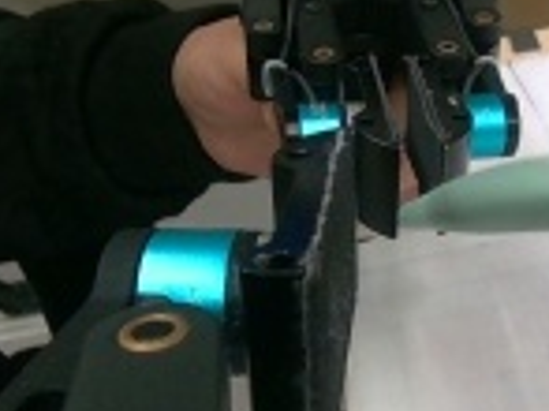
the spot at pixel (468, 255) depth value (centimeters)	36.6
nearest to cam (the spot at pixel (461, 244)|the spot at pixel (532, 375))	spot at pixel (532, 375)
nearest to cam (the spot at pixel (375, 113)|the spot at pixel (315, 360))	spot at pixel (315, 360)
front-most of the spot at pixel (1, 57), the spot at pixel (199, 50)	spot at pixel (199, 50)
direct distance the spot at pixel (532, 375)–the spot at pixel (1, 57) (centimeters)	27.4
